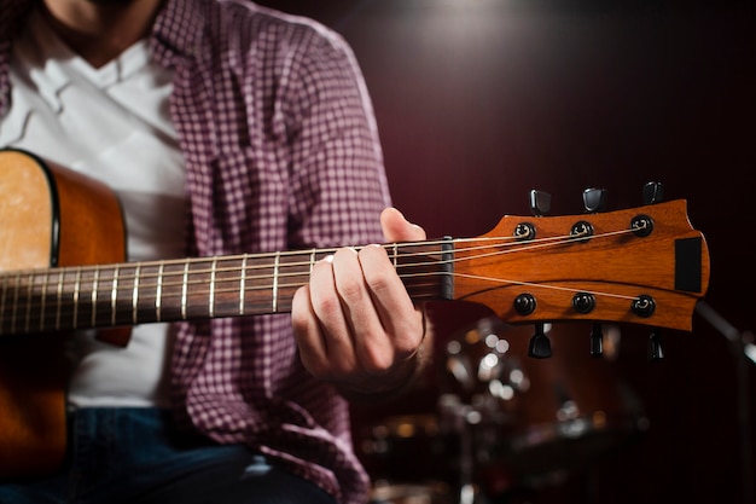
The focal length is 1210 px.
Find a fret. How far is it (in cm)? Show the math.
Position in the image: (94, 294)
Endpoints: (93, 326), (96, 266)
Span in the image = √((96 − 93)² + (326 − 266)²) = 60 px
True span ≈ 5.1 cm
Distance = focal length × true span ÷ span in the image = 1210 × 5.1 ÷ 60 = 102.8 cm
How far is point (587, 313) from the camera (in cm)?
85.4
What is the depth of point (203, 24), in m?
1.23
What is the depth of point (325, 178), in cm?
112.1
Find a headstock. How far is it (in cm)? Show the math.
Position in the image: (589, 268)
Endpoints: (454, 273), (708, 261)
Span in the image = √((708 − 454)² + (273 − 261)²) = 254 px
True span ≈ 18.0 cm
Distance = focal length × true span ÷ span in the image = 1210 × 18.0 ÷ 254 = 85.7 cm
